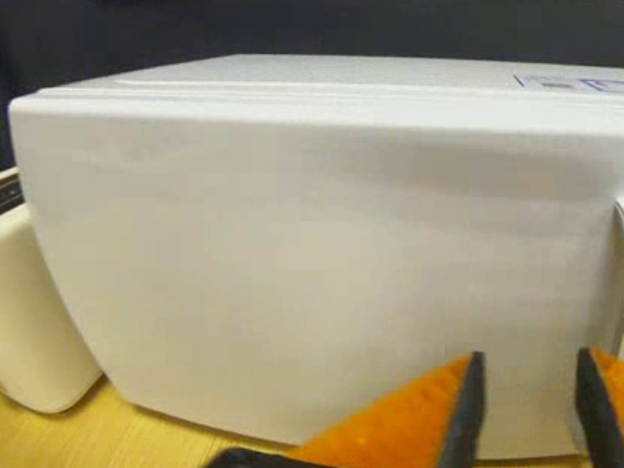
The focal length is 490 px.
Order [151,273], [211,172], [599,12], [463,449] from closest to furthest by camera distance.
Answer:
1. [463,449]
2. [211,172]
3. [151,273]
4. [599,12]

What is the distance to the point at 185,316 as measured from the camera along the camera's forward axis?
242mm

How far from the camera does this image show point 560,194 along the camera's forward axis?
0.503 feet

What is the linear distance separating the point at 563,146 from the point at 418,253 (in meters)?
0.071

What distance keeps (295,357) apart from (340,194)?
0.105 m

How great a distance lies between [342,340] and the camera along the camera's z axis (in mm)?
218

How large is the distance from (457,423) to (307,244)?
4.12 inches

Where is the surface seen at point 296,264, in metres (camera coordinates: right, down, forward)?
(-0.007, 0.014, 0.203)

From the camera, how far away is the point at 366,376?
0.228m

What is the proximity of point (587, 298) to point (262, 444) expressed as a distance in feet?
0.750

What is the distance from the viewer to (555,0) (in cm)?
42.5

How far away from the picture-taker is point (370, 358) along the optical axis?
21.9 cm

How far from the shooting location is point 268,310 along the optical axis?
0.730 feet

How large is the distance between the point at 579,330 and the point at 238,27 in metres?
0.524

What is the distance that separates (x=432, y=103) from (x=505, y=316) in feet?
0.336

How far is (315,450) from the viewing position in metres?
0.104

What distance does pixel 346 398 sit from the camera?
0.240 m

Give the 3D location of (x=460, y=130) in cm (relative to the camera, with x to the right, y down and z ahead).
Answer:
(5.0, -4.0, 15.4)

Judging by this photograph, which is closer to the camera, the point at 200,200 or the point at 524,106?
the point at 524,106

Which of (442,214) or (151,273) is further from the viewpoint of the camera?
(151,273)

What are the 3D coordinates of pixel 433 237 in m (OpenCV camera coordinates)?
(0.045, 0.001, 0.175)

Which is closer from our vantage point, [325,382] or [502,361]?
[502,361]

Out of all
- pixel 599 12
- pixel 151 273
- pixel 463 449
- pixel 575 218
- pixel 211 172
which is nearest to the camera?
pixel 463 449
